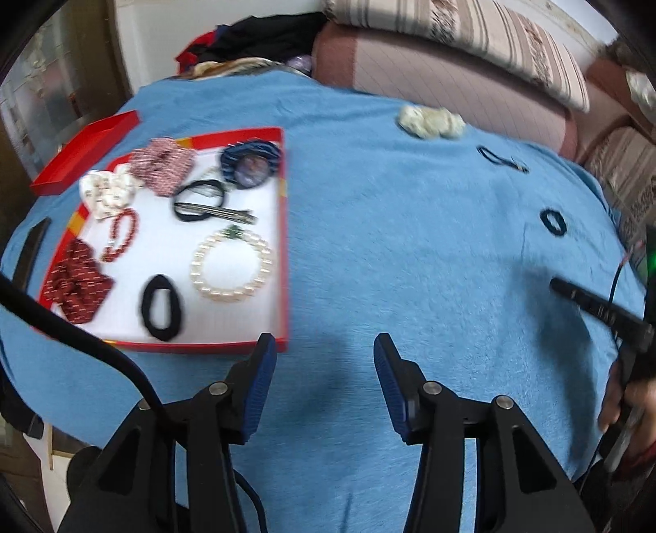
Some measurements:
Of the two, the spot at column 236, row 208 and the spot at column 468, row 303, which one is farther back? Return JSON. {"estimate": "spot at column 236, row 208"}
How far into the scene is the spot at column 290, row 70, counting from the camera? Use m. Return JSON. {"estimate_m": 0.451}
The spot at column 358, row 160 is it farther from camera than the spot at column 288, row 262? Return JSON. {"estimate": true}
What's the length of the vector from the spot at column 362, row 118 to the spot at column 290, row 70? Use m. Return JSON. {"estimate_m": 0.289}
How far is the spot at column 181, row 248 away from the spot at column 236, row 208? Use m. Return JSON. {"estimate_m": 0.065}
